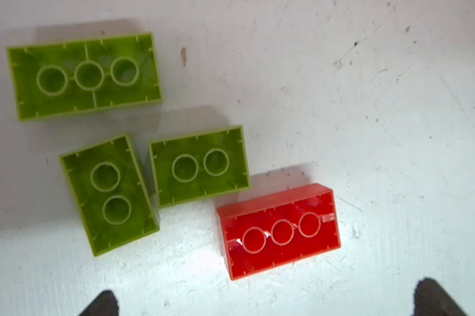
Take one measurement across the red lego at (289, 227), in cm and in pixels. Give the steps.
Actual size: about 6.3 cm
Edge pixels: (225, 244), (336, 216)
Apparent size = sqrt((336 - 225)^2 + (244 - 216)^2) = 114 px
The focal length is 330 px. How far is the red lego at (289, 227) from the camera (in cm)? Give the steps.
Depth = focal length * actual size / apparent size = 330 * 6.3 / 114 = 18.2 cm
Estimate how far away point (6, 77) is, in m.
0.164
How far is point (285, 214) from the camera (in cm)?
17.7
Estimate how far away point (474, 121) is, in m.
0.227
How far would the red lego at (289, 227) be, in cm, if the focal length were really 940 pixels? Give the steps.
Depth = focal length * actual size / apparent size = 940 * 6.3 / 114 = 51.9 cm
